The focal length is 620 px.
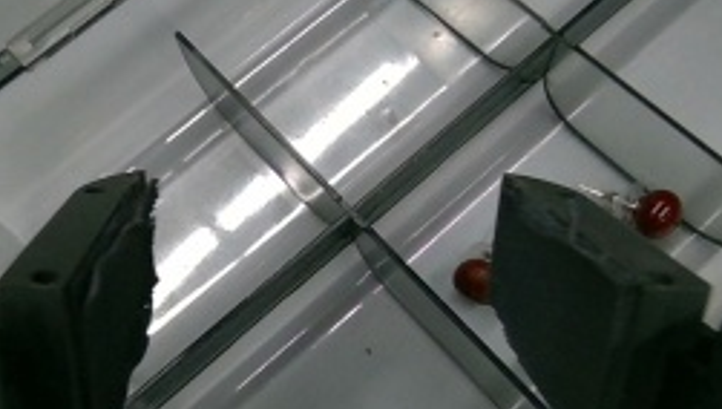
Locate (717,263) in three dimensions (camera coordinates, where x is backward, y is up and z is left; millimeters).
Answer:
(-148, -13, -78)

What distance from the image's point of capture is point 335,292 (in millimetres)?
143

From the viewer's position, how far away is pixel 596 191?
0.499 ft

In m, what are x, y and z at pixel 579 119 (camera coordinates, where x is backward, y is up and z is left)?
(-0.155, 0.020, -0.051)

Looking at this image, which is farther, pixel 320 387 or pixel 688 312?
pixel 320 387

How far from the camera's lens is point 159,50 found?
16.5cm

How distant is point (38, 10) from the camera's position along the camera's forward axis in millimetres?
172

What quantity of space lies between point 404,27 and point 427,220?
0.054 metres

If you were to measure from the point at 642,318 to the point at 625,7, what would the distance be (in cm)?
12.8

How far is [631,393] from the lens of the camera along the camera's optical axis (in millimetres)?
68

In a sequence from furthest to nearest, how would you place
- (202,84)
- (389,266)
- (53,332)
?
(202,84) → (389,266) → (53,332)

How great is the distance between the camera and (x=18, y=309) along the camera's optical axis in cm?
6.0

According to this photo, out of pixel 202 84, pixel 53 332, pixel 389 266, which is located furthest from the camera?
pixel 202 84

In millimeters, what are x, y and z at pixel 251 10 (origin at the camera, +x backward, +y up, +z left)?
(-170, 54, 30)

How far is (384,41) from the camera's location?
0.167m

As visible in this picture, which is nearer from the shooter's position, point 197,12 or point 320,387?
point 320,387

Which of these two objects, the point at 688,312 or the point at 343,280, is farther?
the point at 343,280

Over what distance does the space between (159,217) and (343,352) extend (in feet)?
0.182

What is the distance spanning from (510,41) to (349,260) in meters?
0.064

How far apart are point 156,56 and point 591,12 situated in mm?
107

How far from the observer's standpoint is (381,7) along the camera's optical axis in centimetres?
17.0

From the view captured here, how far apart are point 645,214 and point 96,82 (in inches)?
5.39

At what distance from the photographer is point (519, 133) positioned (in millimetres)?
157
